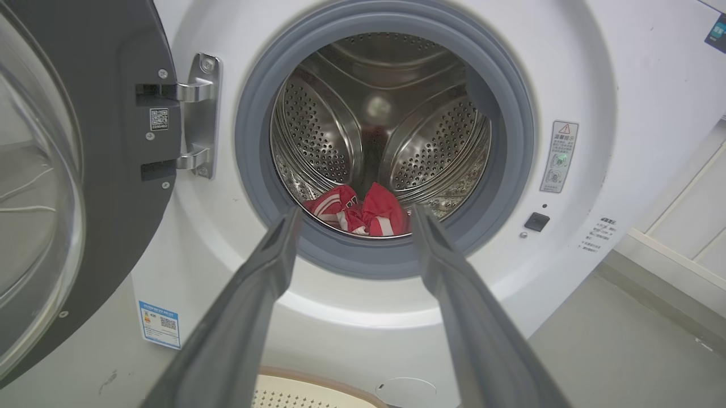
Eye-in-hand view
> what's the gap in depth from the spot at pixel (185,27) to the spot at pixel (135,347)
around 9.7 inches
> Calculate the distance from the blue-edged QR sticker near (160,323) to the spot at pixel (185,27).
around 18.7 inches
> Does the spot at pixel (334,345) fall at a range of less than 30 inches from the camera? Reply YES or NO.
YES
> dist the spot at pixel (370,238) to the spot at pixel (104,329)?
around 21.7 inches
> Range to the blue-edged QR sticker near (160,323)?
around 18.7 inches
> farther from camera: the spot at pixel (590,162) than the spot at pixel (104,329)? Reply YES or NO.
NO
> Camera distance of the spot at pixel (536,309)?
around 15.1 inches
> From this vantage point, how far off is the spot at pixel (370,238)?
around 18.6 inches
